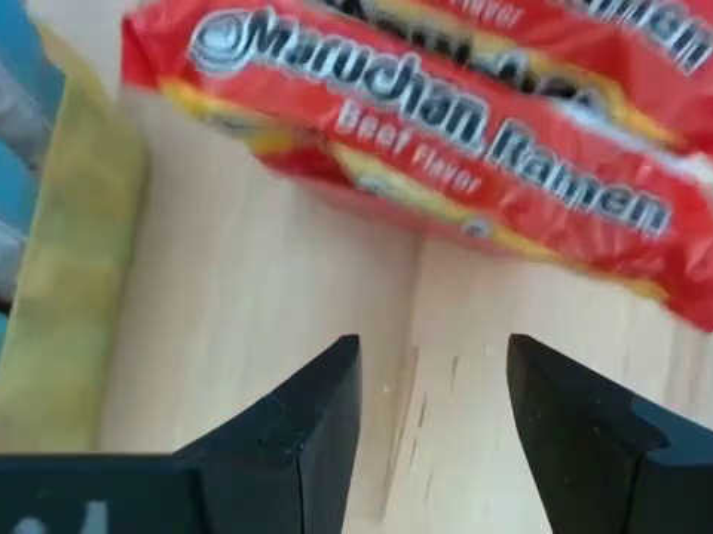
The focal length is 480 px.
**Question:** Looking at this photo, would you say the yellow tray seen at 70,267 is nearer to the camera than point 388,73?
**Answer:** No.

**Question:** checking depth order, point 129,227 or point 670,244 nearer the camera? Tell me briefly.
**Answer:** The nearer to the camera, of point 129,227 and point 670,244, is point 670,244.

**Question:** camera to point 459,295 distance pls
Tell me briefly.
**Answer:** In camera coordinates, point 459,295 has a depth of 8.0 in.

**Question:** What's the range from the camera to point 213,370? Tell me briefly.
**Answer:** The z-distance from the camera to point 213,370 is 8.1 in.

**Question:** Does the gap between the lens and point 397,405 exceed 6 in?
**Answer:** Yes.

**Question:** Camera-to-point 385,255 range? Tell me briefly.
**Answer:** Measured from the camera, point 385,255 is 8.1 in away.

